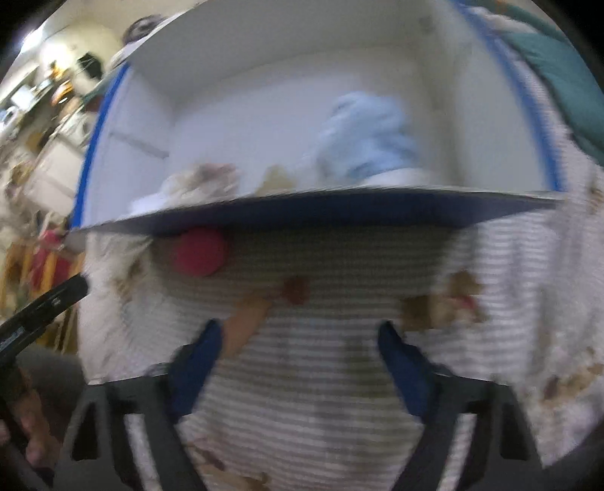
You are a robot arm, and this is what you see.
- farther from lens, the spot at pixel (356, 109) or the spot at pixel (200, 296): the spot at pixel (200, 296)
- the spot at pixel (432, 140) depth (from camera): 16 cm
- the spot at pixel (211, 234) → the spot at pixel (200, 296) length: 6 cm
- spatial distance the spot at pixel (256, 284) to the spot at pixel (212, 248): 5 cm
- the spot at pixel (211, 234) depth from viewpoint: 18 cm
